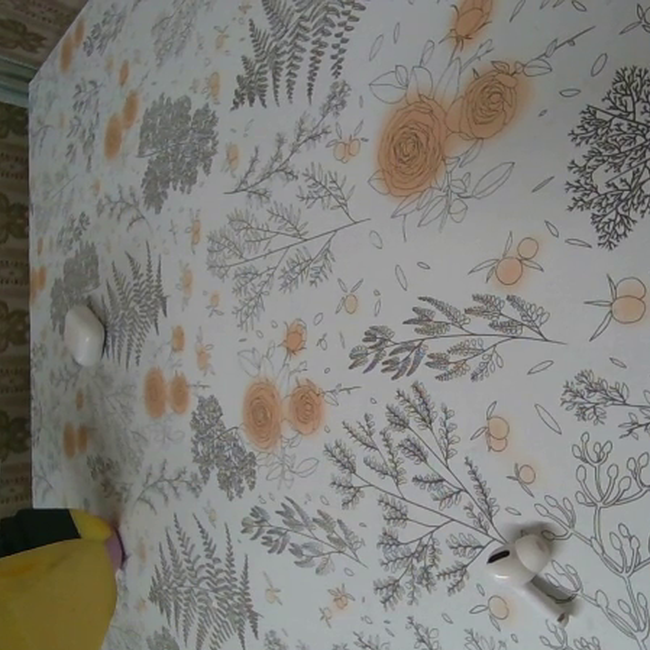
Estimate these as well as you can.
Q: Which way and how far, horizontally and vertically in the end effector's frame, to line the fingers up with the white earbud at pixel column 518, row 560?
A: Right 4.6 cm, down 8.1 cm.
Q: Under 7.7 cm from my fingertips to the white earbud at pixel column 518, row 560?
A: No.
